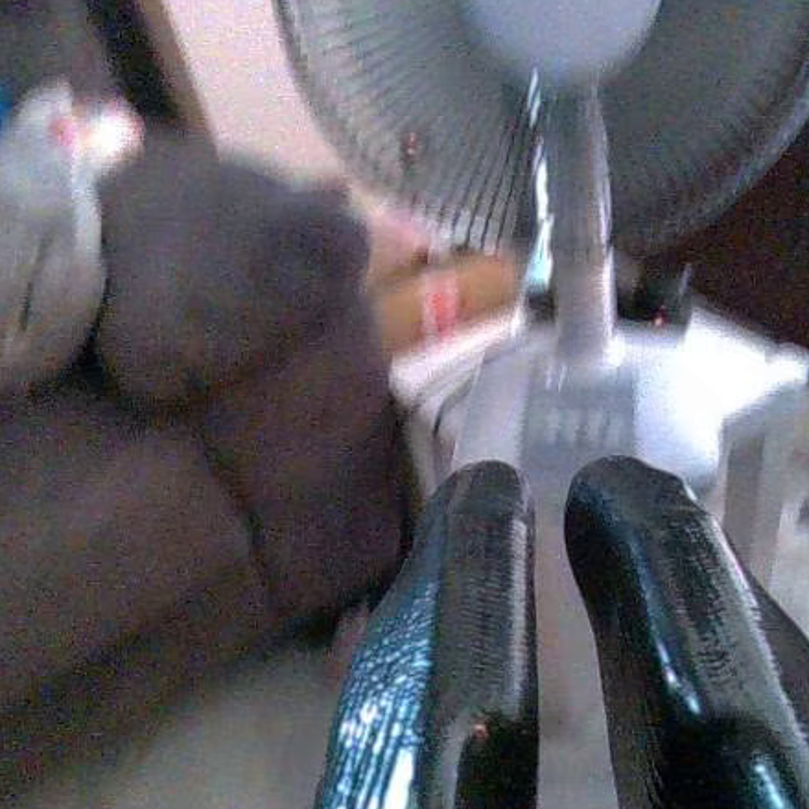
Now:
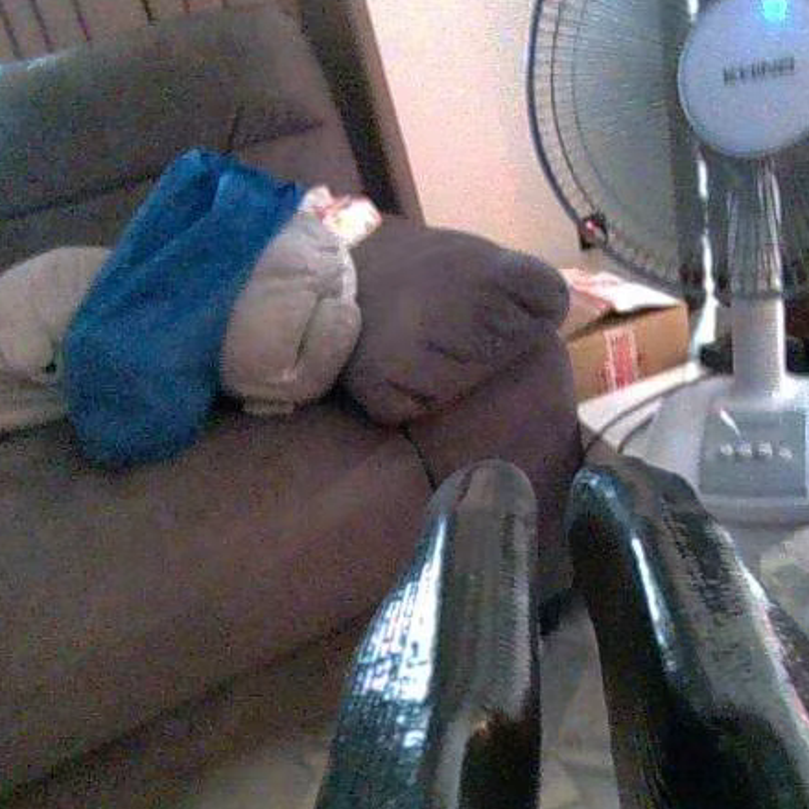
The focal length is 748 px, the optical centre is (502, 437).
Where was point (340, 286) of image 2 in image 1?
[71, 229]
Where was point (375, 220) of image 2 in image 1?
[134, 139]
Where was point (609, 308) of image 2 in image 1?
[421, 253]
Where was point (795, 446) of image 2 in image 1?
[626, 415]
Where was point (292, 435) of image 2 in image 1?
[26, 422]
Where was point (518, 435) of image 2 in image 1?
[321, 405]
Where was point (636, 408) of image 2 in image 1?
[457, 372]
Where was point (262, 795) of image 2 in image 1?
out of view
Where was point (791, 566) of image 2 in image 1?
hidden
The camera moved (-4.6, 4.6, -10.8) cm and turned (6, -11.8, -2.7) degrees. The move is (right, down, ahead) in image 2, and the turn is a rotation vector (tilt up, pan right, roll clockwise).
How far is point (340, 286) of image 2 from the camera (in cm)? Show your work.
Match in image 1: (71, 229)
Lens distortion: small
Corrected for the turn = (71, 229) rotated by (-6, 11.8, 2.7) degrees = (271, 311)
Parallax in x = 271 - 340 = -69 px
Pixels from centre = 271 - 502 = -231 px
Depth = (focal length × move right - pixels from centre × move ahead) / parallax = (748 × (-4.6) - (-231) × (-10.8)) / (-69) = (-3440.8 - 2494.8) / (-69) = -5935.6 / (-69) = 86.0 cm
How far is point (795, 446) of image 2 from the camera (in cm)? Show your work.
Match in image 1: (626, 415)
Lens distortion: small
Corrected for the turn = (626, 415) rotated by (-6, 11.8, 2.7) degrees = (792, 505)
Parallax in y = 505 - 446 = 59 px
Pixels from centre = 505 - 437 = 68 px
Depth = (focal length × move down - pixels from centre × move ahead) / parallax = (748 × 4.6 - 68 × (-10.8)) / 59 = (3440.8 - (-734.4)) / 59 = 4175.2 / 59 = 70.8 cm
